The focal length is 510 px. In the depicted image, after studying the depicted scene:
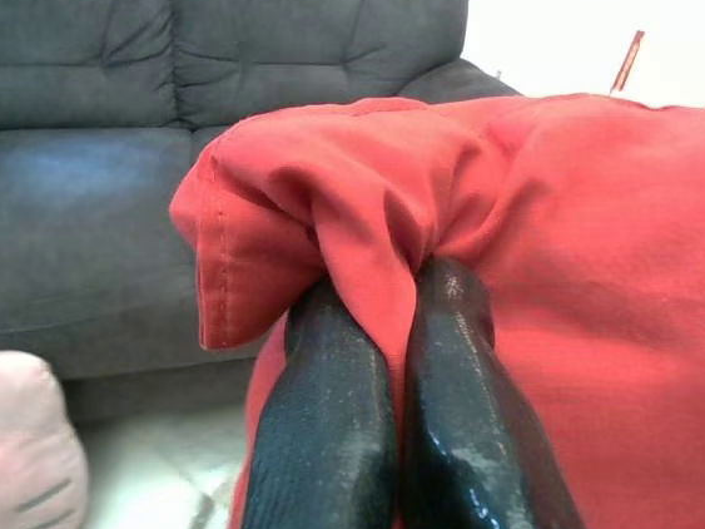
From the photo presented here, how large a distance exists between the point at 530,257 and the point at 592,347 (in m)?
0.021

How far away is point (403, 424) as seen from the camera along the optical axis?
63mm

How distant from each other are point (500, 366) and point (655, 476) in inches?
2.10

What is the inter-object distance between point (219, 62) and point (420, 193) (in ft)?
3.555

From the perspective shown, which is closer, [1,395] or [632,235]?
[632,235]

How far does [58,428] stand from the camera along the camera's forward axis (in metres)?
0.711

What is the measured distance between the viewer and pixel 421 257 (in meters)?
0.086

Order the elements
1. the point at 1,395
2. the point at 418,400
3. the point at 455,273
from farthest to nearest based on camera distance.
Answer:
the point at 1,395 > the point at 455,273 > the point at 418,400

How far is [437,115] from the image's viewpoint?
4.25 inches

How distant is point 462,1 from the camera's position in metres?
1.166

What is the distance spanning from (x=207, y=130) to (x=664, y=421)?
106.5cm

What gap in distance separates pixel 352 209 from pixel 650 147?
0.080 m

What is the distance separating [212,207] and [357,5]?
44.93 inches

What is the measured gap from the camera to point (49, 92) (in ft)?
3.172

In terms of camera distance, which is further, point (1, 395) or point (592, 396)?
point (1, 395)

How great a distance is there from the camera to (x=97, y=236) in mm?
726

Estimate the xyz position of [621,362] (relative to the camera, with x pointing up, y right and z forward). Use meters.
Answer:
(-0.019, 0.051, 0.098)

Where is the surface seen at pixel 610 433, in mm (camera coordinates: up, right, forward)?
(-31, 48, 94)

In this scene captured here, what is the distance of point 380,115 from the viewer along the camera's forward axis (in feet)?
0.308

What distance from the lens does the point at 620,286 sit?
10.0 centimetres

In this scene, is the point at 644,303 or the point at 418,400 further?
the point at 644,303

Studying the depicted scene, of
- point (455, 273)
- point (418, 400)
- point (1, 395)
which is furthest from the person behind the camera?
point (1, 395)

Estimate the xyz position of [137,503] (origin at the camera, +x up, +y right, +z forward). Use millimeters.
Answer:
(-398, -360, 836)
